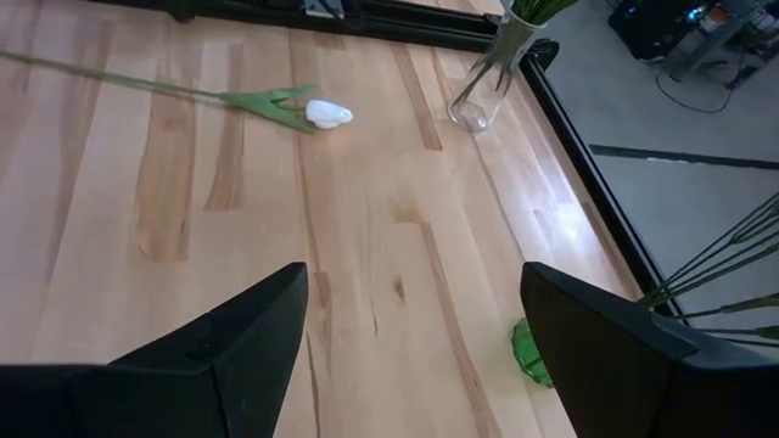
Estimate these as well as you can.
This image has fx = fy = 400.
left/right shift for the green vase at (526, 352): 10.8 centimeters to the right
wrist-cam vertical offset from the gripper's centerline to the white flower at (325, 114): 0.8 centimeters up
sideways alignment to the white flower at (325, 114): 7.5 centimeters to the left
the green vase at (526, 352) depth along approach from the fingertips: 17.8 centimeters
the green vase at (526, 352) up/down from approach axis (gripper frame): 17.2 centimeters down
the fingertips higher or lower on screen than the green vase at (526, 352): higher
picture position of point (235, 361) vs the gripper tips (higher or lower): lower
